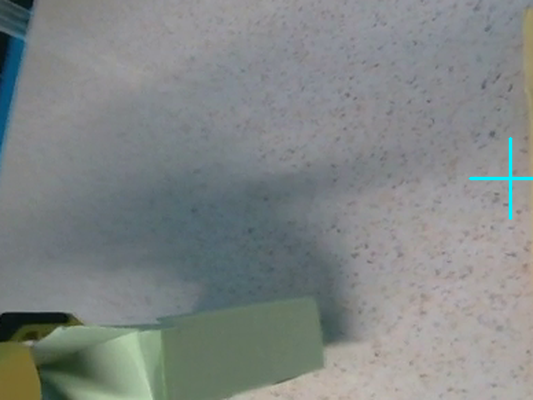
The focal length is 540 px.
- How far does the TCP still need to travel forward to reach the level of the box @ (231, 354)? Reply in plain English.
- 12 cm ahead.
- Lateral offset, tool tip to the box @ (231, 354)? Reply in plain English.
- From here, 3 cm to the left.
